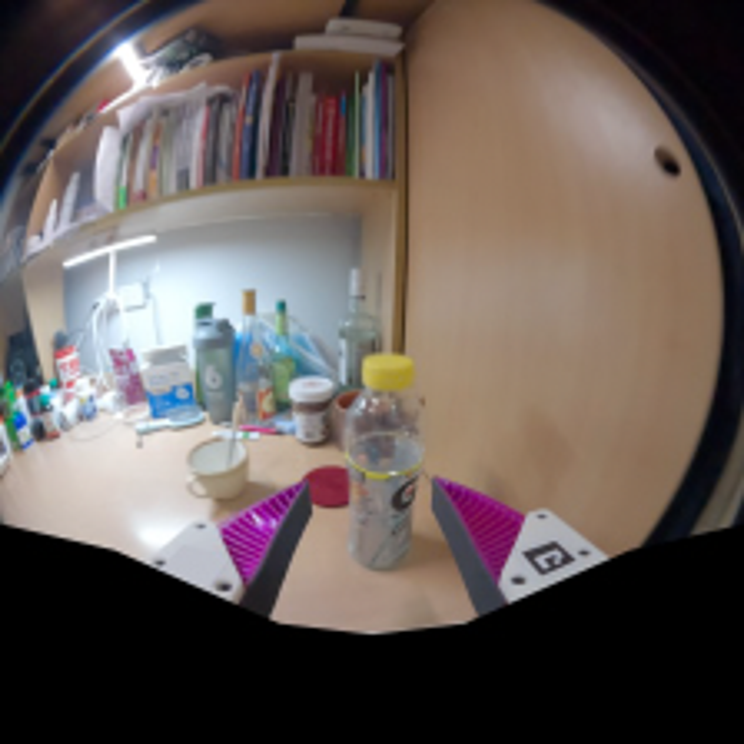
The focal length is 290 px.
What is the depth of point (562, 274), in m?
0.185
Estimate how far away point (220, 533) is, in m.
0.084
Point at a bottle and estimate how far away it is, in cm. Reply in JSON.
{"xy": [383, 423], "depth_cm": 21.9}
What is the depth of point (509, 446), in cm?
26.6
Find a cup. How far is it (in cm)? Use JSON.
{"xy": [210, 476], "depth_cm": 31.4}
